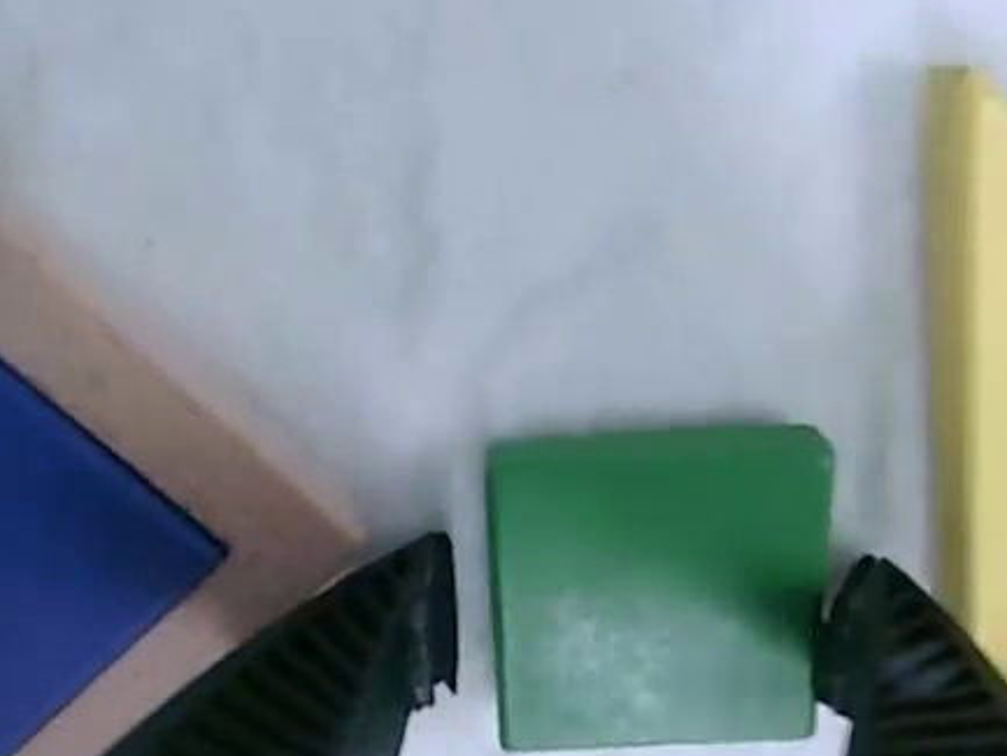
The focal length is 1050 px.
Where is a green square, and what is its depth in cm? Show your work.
Location: (656, 557)
Edges: (495, 594), (827, 579)
Apparent size = sqrt((827 - 495)^2 + (594 - 579)^2) = 332 px
Physical size: about 3.5 cm
Distance from the camera = focal length * physical size / apparent size = 1050 * 3.5 / 332 = 11.1 cm
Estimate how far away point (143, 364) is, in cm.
10.1
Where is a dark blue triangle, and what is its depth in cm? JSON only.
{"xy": [31, 557], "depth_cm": 10.7}
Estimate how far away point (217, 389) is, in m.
0.109
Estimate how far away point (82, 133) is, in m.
0.100
